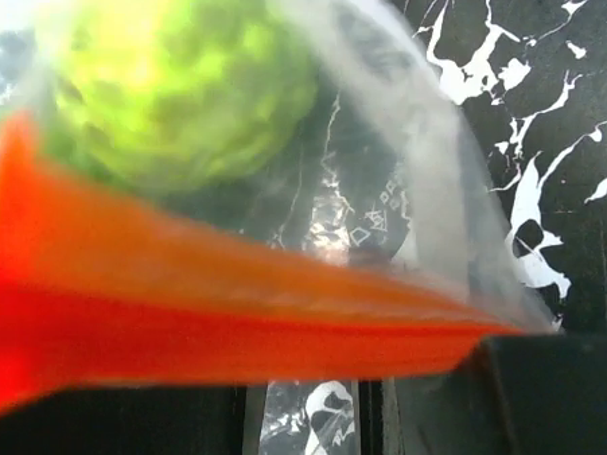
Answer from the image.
### What depth does the camera see the point at [229, 447] at (cm)?
8 cm

### Estimate, in the real 3D scene, the distance from the point at [553, 74] to the point at [575, 159]. Answer in cm.
2 cm

### Under 20 cm from the camera, the point at [443, 0]? Reply YES or NO.
YES

### Checking: how far is the point at [374, 22] from my camera right now (cm)?
15 cm

### Where along the depth axis is the point at [553, 74], counting from the camera (cm)?
12 cm

### Measure the point at [565, 171] to the point at [374, 22], straight line. Answer in cm.
7 cm

### what is distance of the point at [591, 190] to the camera
Answer in cm.
12 cm

